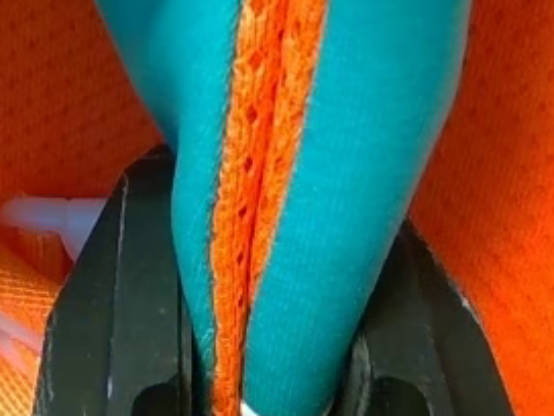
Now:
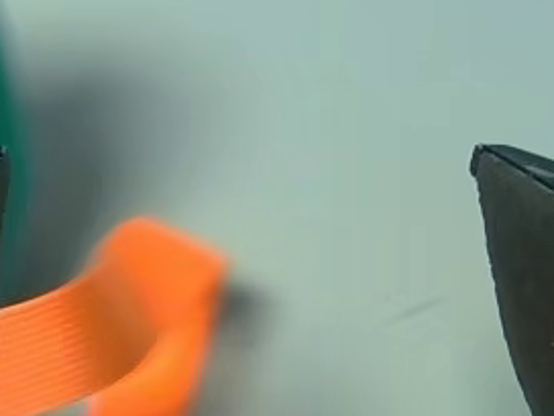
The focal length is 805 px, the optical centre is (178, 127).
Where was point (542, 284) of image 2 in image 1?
on the gripper
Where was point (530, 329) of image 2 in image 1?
on the gripper
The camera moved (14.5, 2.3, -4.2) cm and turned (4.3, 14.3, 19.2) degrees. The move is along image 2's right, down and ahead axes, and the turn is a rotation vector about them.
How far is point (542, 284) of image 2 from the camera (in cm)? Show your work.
Same point in image 1: it moves with the camera, so can't triangulate
Depth by eye ≈ 10.3 cm
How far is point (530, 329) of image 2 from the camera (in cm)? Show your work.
Same point in image 1: it moves with the camera, so can't triangulate
Depth by eye ≈ 10.5 cm
